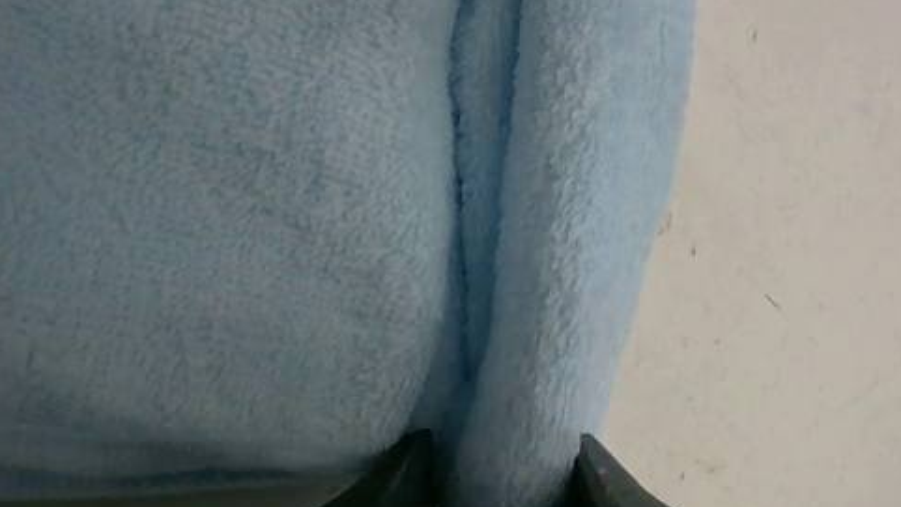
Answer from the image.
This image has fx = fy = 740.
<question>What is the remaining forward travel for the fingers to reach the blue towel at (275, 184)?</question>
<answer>15 millimetres.</answer>
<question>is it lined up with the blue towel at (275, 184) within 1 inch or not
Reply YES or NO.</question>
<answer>NO.</answer>
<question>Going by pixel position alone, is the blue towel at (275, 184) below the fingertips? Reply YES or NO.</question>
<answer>NO.</answer>
